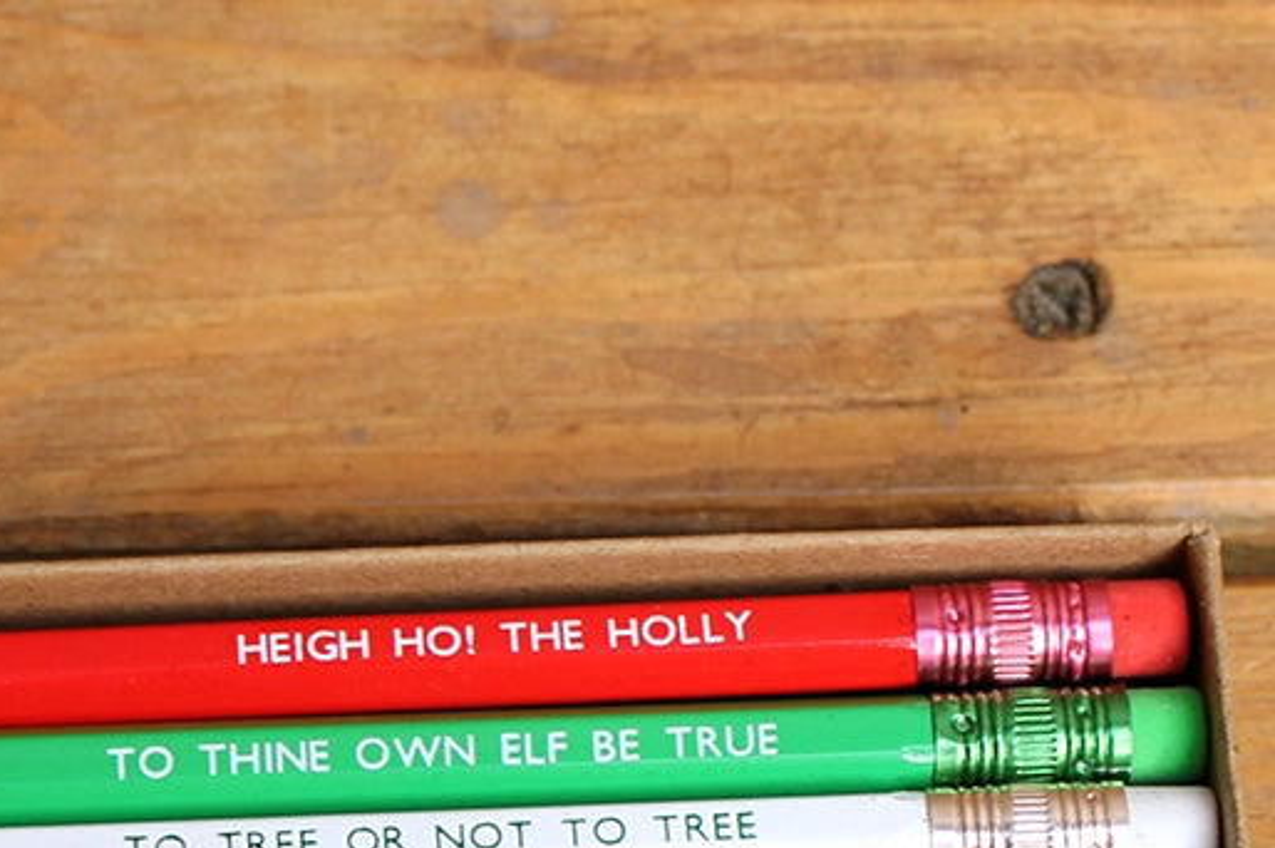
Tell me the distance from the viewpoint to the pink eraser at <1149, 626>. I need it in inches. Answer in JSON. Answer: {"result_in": 8.8}
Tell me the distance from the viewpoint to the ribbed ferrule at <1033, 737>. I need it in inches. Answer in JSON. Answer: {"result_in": 8.7}
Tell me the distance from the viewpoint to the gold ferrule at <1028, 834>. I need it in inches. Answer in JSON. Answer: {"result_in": 8.6}
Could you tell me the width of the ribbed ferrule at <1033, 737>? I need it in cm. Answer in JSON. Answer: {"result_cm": 0.7}
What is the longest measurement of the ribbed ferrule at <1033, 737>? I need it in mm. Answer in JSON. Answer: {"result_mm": 14}
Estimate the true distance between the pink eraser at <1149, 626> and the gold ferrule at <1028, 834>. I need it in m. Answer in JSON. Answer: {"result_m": 0.018}
